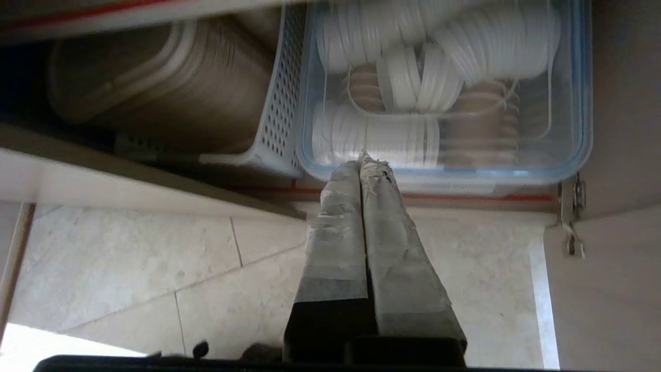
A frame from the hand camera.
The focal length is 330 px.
Relative to the camera, is the perforated basket located at (278, 103) nearer than pixel (484, 317)? Yes or no?
=> Yes.
Estimate the camera's range to pixel (598, 22). Round it. Don't use digits.
=> Thirty-four centimetres.
From the camera, how far is pixel (553, 127)? Round it. Don't use digits.
=> Thirty-three centimetres.
Nearer to camera: pixel (132, 124), or pixel (639, 243)?
=> Pixel (639, 243).
Which one is farther, camera-wise: pixel (327, 124) or pixel (93, 243)?
=> Pixel (93, 243).
